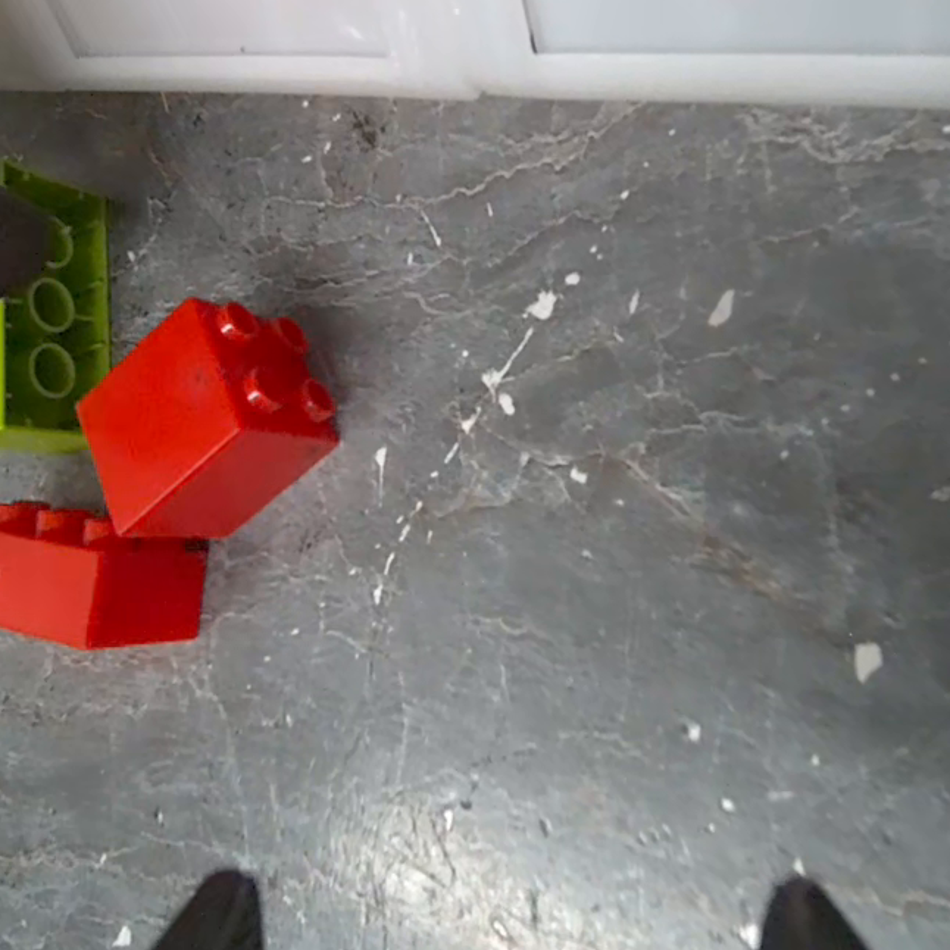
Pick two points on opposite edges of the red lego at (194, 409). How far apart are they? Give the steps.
Actual size ≈ 4.1 cm
Opposite edges: (139, 344), (271, 500)
Size in pixels = √((271 − 139)² + (500 − 344)²) = 204 px
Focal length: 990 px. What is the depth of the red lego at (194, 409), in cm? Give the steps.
Distance from the camera = focal length × actual size ÷ size in pixels = 990 × 4.1 ÷ 204 = 19.9 cm
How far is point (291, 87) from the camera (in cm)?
20.5
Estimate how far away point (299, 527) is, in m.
0.220
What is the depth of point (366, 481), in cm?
21.4
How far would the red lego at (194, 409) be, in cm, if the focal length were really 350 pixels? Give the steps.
Distance from the camera = focal length × actual size ÷ size in pixels = 350 × 4.1 ÷ 204 = 7.0 cm
